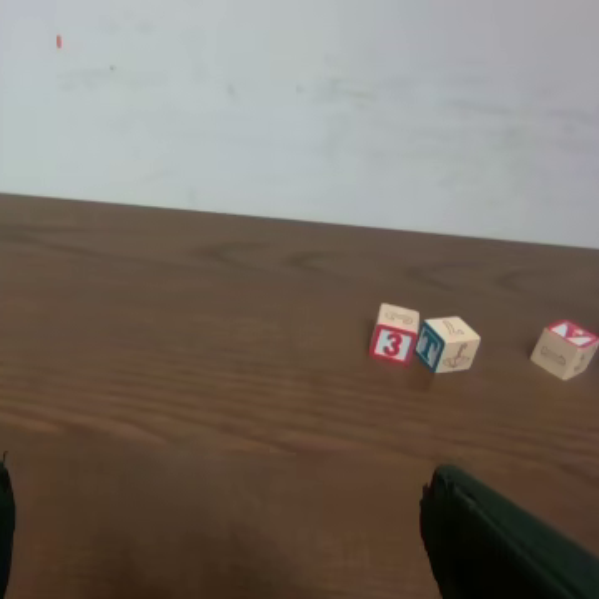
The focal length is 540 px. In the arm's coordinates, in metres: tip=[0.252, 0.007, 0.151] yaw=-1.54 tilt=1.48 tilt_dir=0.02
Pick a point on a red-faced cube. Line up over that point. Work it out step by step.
Red-faced cube: pixel (395, 333)
Spot straight below the gripper: below the picture
Offset right in the picture ≈ 0.140 m
Offset up in the picture ≈ 0.257 m
Picture right, in the arm's axes = (cos(yaw), sin(yaw)) = (cos(-1.54), sin(-1.54)) = (0.031, -1.000)
Picture up, in the arm's axes = (-sin(yaw), cos(yaw)) = (1.000, 0.031)
Move = offset right · picture right + offset up · picture up = 0.140 · (0.031, -1.000) + 0.257 · (1.000, 0.031) = (0.261, -0.132) m
Target = tip + move = (0.252, 0.007) + (0.261, -0.132) = (0.513, -0.125) m
Distance to move = √(0.261² + (-0.132)²) = 0.292 m
Lined up before moving (within 0.02 m)? 0.292 ≥ 0.02, so no
